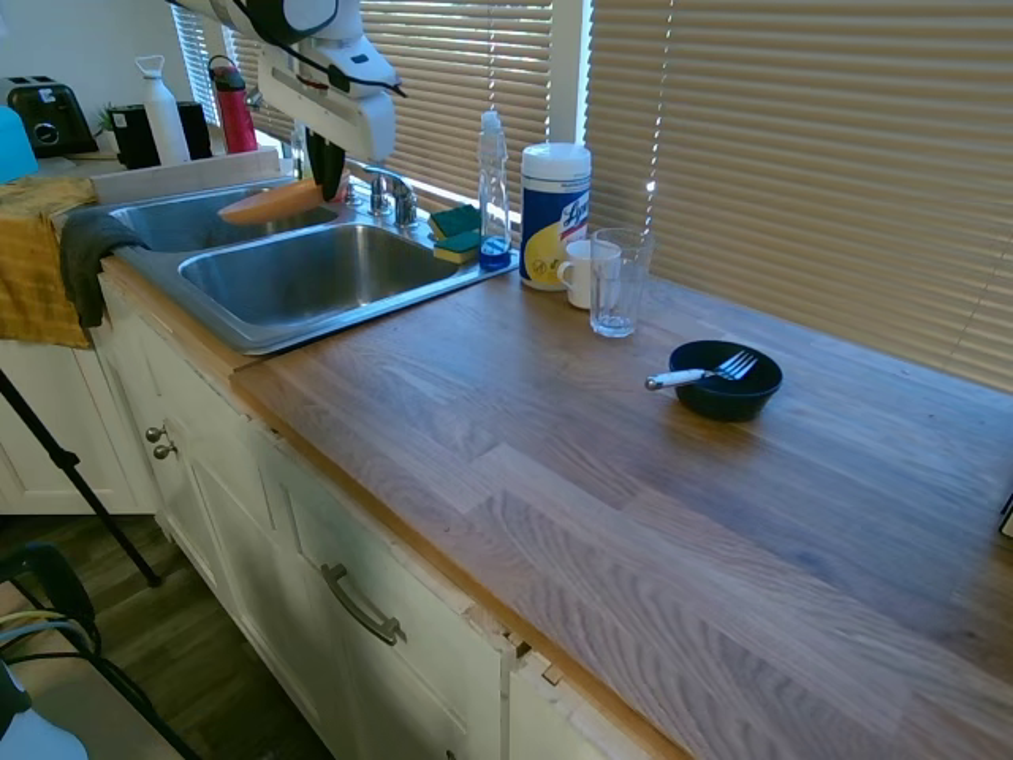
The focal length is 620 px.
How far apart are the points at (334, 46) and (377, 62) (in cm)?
4.8
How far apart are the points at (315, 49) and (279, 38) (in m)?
0.083
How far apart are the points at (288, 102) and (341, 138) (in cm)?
9.1
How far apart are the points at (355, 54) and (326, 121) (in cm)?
9.0
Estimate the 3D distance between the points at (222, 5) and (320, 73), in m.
0.121
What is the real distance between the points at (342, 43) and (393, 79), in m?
0.063
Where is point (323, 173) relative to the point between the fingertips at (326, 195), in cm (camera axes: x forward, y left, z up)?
-3.6, -0.6, 1.8
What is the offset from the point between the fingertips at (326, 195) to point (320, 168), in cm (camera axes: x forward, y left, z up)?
-3.6, -0.2, 2.4
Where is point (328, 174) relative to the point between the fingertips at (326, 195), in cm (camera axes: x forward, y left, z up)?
-4.0, -1.4, 1.5
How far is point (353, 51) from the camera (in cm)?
68.8
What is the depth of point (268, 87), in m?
0.777
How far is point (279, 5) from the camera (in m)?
0.565
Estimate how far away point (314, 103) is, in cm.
74.4
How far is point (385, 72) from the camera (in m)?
0.696
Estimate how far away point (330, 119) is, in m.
0.742
